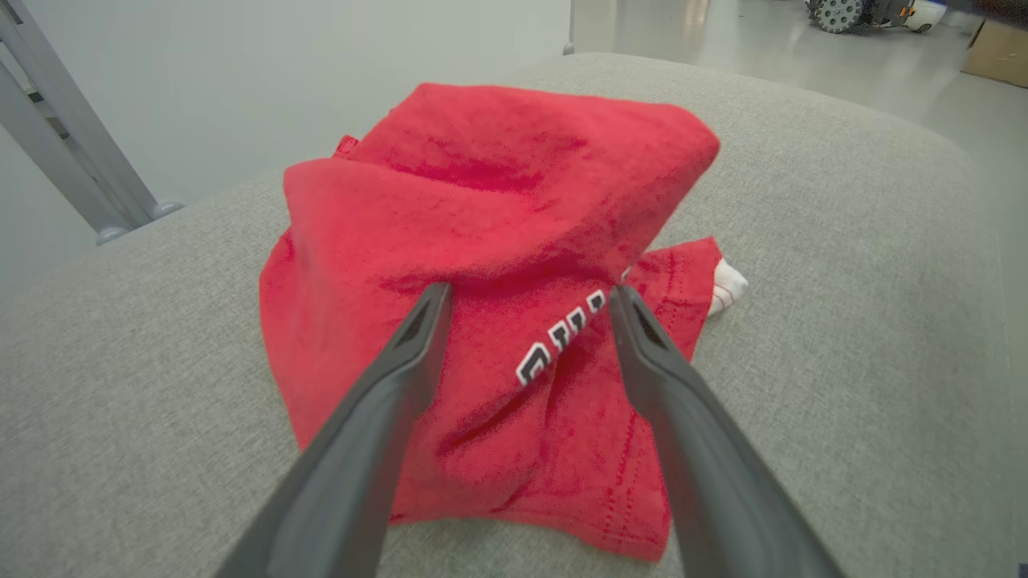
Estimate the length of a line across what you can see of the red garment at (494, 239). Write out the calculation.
True size ≈ 12.3 cm
Edge pixels: (453, 515), (517, 89)
Size in pixels = √((517 - 453)² + (515 - 89)²) = 431 px
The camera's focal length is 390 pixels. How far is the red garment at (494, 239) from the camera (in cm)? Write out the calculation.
Depth = focal length · true size / size in pixels = 390 · 12.3 / 431 = 11.1 cm
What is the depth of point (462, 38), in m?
0.75
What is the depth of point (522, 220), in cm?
10.6
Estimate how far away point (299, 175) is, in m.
0.14
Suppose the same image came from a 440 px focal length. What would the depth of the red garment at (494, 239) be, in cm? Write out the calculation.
Depth = focal length · true size / size in pixels = 440 · 12.3 / 431 = 12.6 cm
